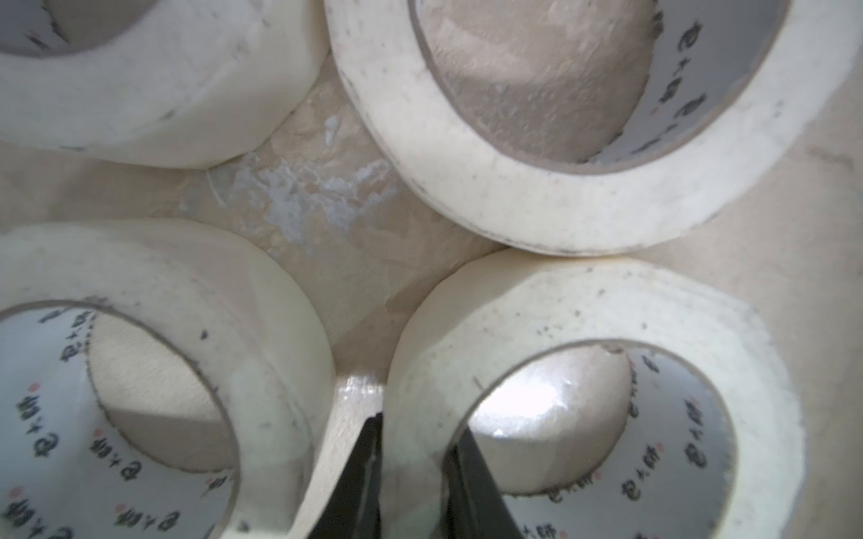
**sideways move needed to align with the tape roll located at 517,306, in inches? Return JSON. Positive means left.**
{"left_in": -0.9}

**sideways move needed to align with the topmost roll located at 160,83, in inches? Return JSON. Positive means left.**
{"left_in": 2.2}

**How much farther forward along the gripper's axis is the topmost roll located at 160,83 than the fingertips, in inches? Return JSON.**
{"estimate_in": 0.4}

